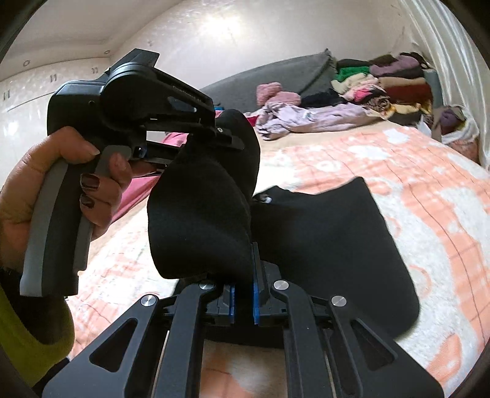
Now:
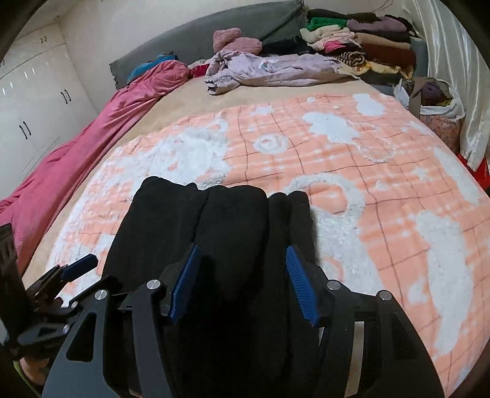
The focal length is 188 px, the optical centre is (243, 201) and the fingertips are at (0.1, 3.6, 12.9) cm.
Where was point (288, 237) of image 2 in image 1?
[359, 207]
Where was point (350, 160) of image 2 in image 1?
[387, 169]
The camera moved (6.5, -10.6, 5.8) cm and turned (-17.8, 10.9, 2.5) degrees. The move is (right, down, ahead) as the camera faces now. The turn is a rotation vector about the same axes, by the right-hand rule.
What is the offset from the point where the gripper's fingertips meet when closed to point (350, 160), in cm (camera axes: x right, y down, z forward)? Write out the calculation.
In image 1: (387, 169)
Lens distortion: too large to triangulate
Estimated depth: about 23.8 cm
Right of the camera: about 15.6 cm
Down from the camera: about -5.9 cm
Offset = (right, down, depth) - fingertips = (15.6, -5.9, 23.8) - (0.1, 3.6, 12.9) = (15.5, -9.5, 10.9) cm
Would closing now pinch that exact spot? no
